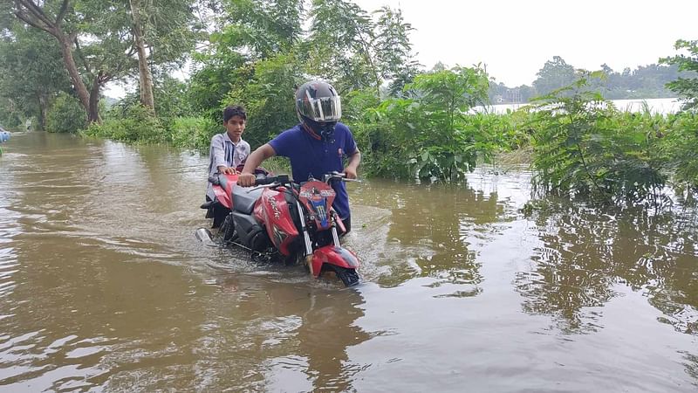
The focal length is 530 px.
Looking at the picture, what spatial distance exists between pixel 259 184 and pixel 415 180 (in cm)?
599

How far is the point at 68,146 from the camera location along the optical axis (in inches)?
914

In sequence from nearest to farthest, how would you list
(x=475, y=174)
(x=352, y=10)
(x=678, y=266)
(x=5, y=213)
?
(x=678, y=266)
(x=5, y=213)
(x=475, y=174)
(x=352, y=10)

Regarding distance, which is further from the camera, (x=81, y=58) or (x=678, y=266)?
(x=81, y=58)

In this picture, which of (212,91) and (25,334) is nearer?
(25,334)

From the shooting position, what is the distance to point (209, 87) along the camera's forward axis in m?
14.0

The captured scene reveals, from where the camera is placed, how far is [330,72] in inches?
504

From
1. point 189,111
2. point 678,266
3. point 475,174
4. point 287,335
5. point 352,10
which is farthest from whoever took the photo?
point 189,111

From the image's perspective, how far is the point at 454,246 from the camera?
5.60 metres

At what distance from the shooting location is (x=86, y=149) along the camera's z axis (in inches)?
810

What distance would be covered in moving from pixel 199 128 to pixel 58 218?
12.2 metres

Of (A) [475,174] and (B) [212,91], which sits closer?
(A) [475,174]

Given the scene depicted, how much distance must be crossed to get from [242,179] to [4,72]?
46568 mm

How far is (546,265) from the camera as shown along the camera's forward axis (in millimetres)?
4867

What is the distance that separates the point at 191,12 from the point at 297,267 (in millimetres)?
26981

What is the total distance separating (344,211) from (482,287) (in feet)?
4.64

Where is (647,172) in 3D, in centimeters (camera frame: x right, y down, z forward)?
(396, -32, 704)

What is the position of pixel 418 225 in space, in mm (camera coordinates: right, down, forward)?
(865, 364, 6625)

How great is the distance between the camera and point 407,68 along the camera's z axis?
1226 cm

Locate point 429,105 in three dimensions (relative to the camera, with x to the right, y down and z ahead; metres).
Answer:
(1.41, -1.60, 9.30)

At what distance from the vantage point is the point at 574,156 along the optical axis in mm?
7707

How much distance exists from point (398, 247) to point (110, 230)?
142 inches

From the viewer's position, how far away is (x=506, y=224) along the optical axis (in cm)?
645
